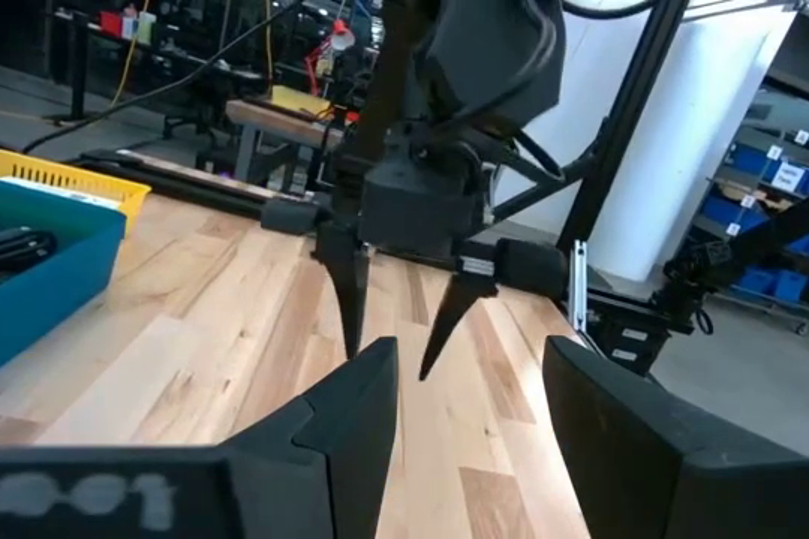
[request] Horizontal alignment with the teal bin seen at (x=0, y=322) requires moving which way, left or right?
1: right 2: left
[reply] 2
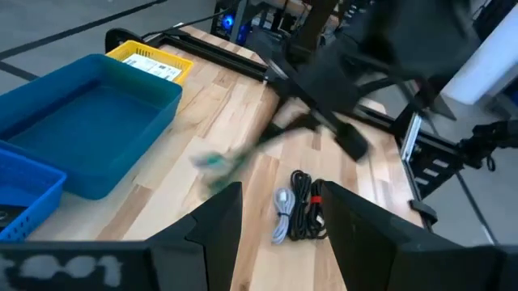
[request] Horizontal alignment with the small blue bin seen at (x=31, y=181) requires moving which way, left or right?
1: left 2: right
[reply] 1
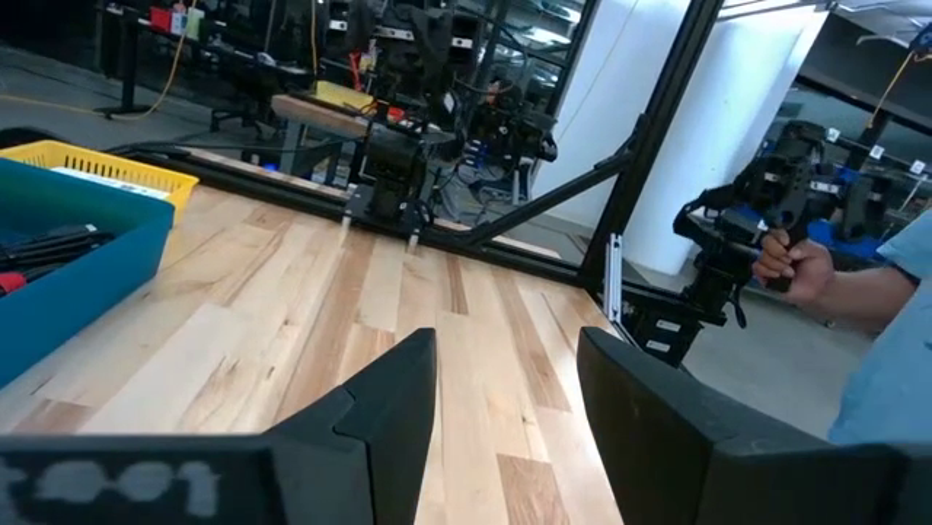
[request] Horizontal alignment with the teal bin seen at (x=50, y=308) requires moving which way, left or right?
1: right 2: left
[reply] 2
